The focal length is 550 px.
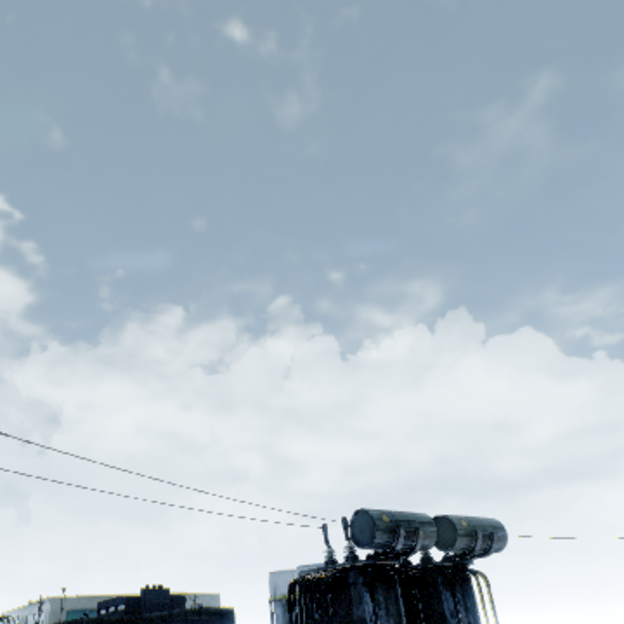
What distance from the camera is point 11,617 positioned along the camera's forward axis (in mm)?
63294

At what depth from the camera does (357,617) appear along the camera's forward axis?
37.2 feet

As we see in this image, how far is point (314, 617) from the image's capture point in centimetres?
1162

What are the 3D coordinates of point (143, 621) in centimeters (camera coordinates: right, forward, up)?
(-1250, 3743, -2269)

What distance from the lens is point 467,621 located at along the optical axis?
41.0ft

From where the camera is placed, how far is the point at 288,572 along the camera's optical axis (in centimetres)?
6931

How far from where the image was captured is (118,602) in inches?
1586

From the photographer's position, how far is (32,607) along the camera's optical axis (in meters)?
56.3

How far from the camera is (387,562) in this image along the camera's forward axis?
38.6ft

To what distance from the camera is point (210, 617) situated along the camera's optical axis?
3432 centimetres
